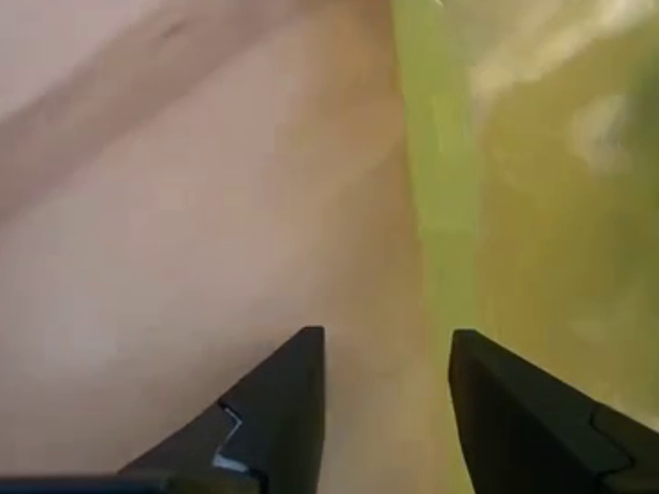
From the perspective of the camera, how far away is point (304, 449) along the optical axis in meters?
0.08

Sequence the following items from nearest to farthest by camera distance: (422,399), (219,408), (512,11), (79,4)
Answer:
(219,408) → (79,4) → (422,399) → (512,11)

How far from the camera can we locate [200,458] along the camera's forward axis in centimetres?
6.1

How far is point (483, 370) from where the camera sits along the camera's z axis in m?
0.09

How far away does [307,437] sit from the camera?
0.264ft

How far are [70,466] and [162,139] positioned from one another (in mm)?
55

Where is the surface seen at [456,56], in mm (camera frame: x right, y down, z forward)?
(31, -46, 141)

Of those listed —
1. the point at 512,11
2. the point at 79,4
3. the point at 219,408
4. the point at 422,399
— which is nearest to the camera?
the point at 219,408

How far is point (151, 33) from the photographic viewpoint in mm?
102

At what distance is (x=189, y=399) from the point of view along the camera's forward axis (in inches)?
3.95

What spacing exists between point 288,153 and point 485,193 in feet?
0.17

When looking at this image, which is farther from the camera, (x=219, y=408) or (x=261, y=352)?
(x=261, y=352)

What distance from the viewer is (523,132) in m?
0.15

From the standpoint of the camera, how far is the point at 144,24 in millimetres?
101

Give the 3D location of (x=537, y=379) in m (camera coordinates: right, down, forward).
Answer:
(0.029, 0.019, 0.081)

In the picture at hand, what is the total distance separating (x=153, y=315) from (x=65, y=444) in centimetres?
2.3

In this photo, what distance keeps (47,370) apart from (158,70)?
0.05 metres

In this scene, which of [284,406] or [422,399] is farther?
[422,399]

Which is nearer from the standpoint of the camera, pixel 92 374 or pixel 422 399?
pixel 92 374

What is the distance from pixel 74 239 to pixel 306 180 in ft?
0.15

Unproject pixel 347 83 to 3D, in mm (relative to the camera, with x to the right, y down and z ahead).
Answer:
(4, -35, 126)

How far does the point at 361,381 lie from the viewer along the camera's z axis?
122mm
